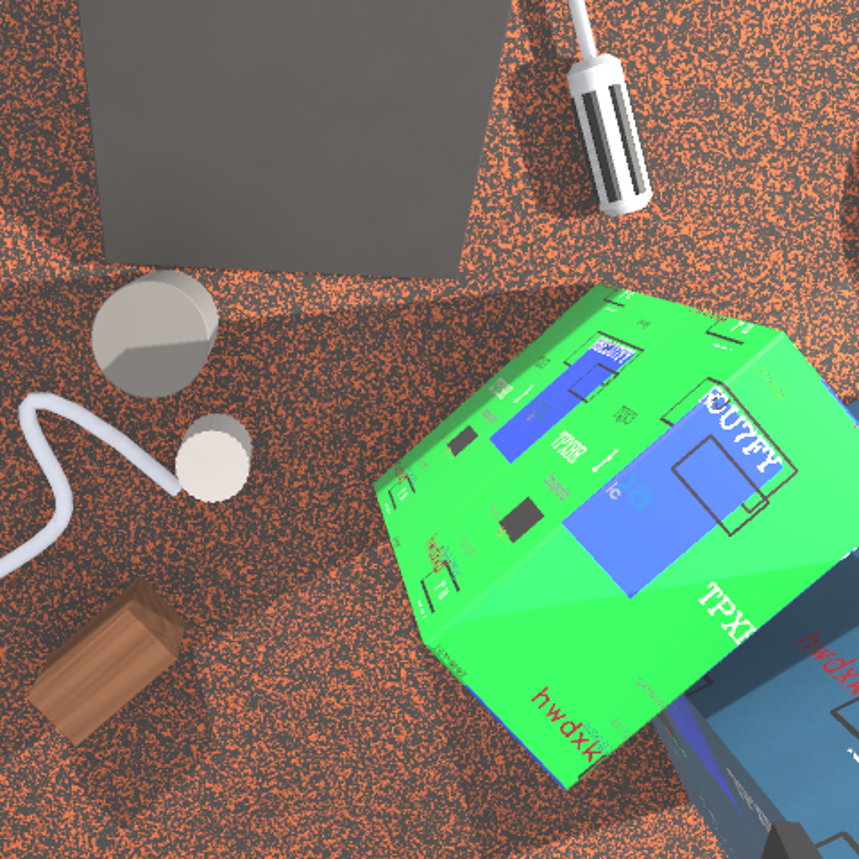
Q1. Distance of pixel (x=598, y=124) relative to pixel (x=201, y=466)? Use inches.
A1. 7

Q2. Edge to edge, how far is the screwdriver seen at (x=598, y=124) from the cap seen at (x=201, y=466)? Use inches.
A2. 6

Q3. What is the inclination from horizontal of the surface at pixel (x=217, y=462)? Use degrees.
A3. 0

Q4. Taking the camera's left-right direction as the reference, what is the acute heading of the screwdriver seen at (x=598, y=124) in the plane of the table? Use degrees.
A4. 74

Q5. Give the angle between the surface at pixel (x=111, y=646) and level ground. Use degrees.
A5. 0

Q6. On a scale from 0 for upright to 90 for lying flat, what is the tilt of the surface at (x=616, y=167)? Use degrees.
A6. 82

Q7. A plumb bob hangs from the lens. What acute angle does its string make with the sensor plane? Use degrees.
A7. 77

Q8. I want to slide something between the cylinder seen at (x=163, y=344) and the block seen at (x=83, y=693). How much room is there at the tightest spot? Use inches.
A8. 3

